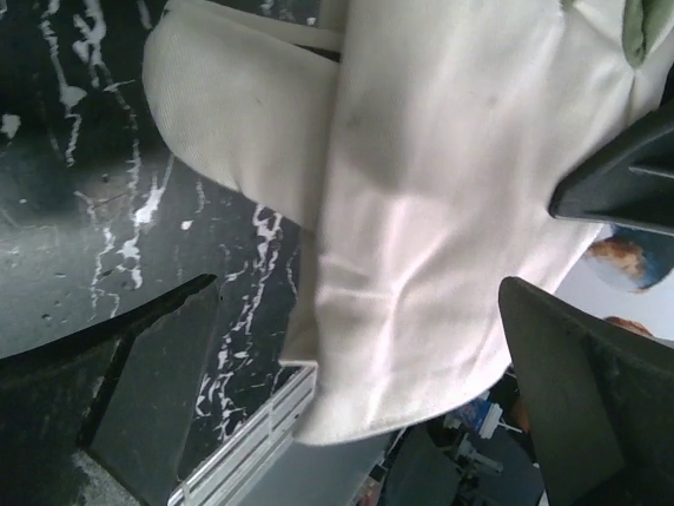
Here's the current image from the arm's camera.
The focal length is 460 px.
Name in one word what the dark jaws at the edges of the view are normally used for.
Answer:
Gripping
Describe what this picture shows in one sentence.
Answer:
A close-up view between dark gripper jaws shows a folded off-white cloth item with a bit of green near the top, with a cluttered, blurry background at the lower right.
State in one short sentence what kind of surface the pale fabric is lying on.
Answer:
The pale fabric is lying on a black surface with white, marble-like veins.
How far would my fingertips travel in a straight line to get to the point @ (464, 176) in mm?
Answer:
49 mm
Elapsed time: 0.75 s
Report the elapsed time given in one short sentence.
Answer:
The elapsed time is 0.75 s.
